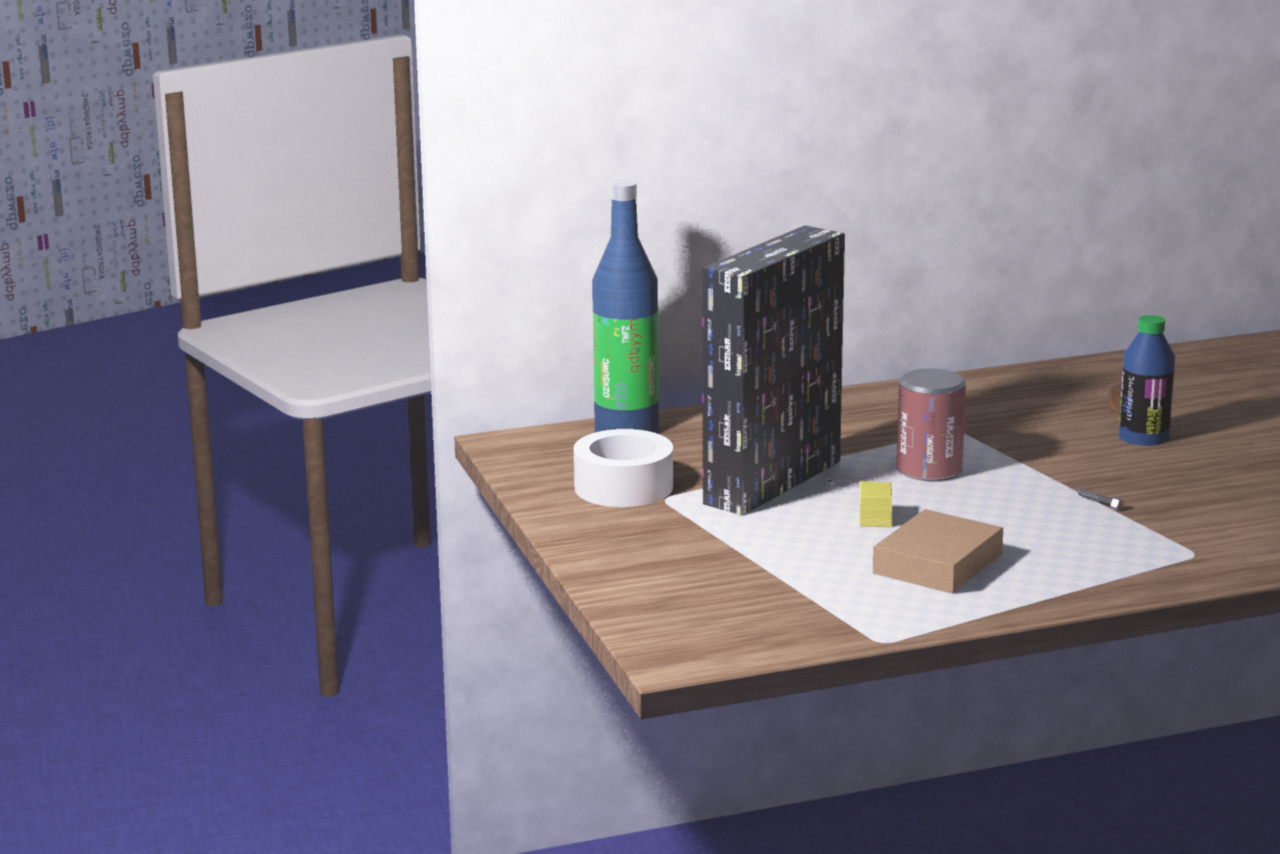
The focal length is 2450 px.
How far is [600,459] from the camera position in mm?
2670

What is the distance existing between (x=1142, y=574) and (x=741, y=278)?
1.674 feet

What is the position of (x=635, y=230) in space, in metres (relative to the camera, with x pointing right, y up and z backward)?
(-0.005, 0.223, -2.784)

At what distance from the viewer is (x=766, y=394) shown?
8.615ft

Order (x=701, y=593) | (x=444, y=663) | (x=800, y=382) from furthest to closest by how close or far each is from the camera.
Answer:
1. (x=444, y=663)
2. (x=800, y=382)
3. (x=701, y=593)

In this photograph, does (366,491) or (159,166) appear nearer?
(366,491)

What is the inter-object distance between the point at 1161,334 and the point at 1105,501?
25.0 cm

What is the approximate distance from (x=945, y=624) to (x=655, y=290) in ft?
2.004

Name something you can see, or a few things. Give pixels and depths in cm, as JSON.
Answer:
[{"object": "bolt", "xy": [1103, 499], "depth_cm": 265.4}]

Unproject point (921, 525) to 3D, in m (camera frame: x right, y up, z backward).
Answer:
(0.291, -0.102, -2.535)

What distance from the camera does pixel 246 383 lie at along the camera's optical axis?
11.489 feet

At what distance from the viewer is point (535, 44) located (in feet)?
9.137

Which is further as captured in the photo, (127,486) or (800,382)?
(127,486)

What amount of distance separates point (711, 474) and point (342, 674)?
1149 millimetres

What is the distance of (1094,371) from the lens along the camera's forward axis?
3.054 metres

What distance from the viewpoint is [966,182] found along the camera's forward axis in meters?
3.024

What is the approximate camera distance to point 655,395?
2848mm

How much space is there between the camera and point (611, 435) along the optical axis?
8.976ft
